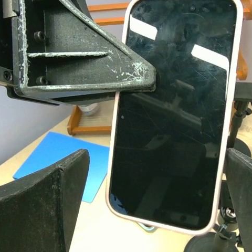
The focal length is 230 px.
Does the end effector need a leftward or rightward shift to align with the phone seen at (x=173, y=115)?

Right.

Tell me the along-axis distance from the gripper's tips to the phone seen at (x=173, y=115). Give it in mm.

14 mm.

